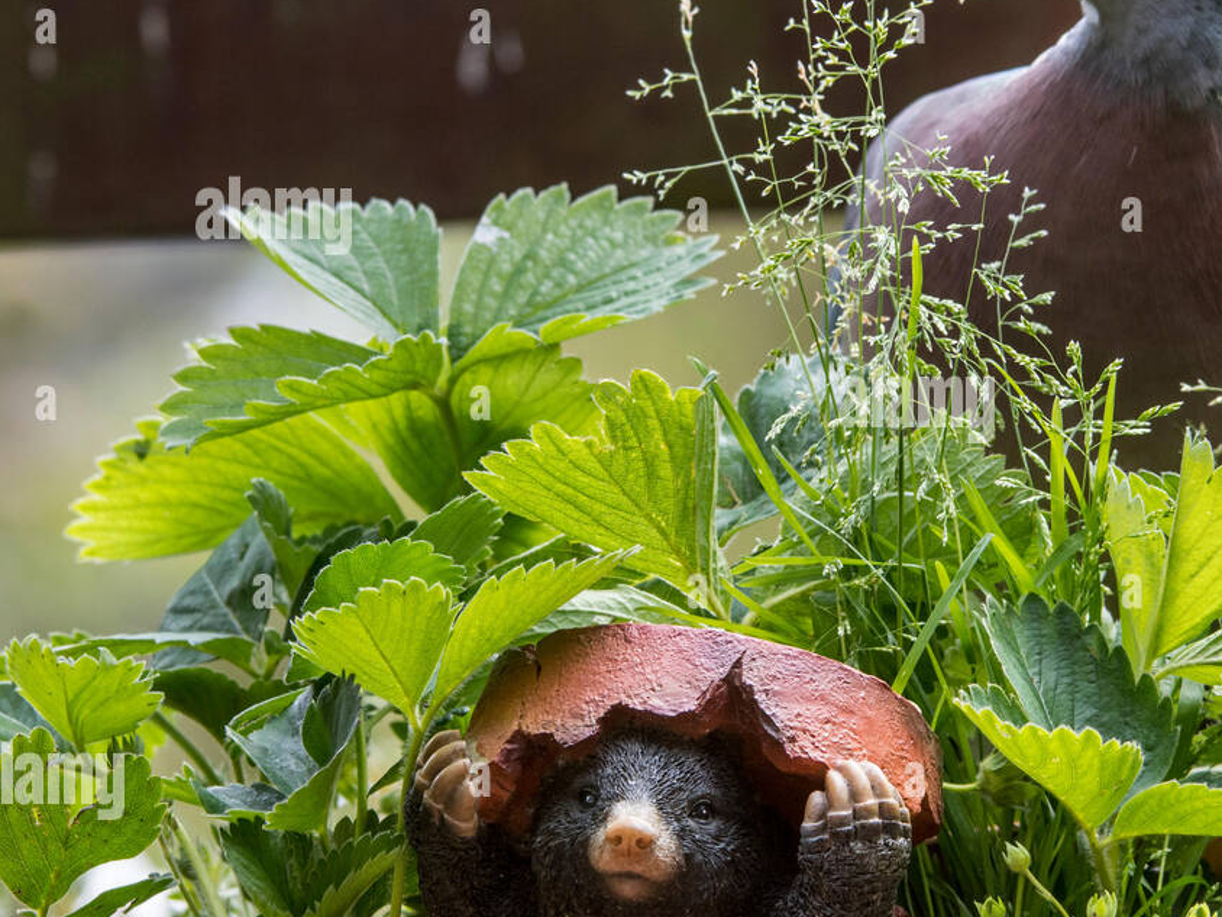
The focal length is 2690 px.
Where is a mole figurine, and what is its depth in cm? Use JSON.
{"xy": [663, 868], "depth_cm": 46.5}
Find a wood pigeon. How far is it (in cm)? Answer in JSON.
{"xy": [1180, 164], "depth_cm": 66.7}
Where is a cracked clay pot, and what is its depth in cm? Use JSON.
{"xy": [779, 774], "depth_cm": 48.3}
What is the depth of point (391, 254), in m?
0.585
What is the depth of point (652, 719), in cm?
47.5
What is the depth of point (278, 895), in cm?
49.6
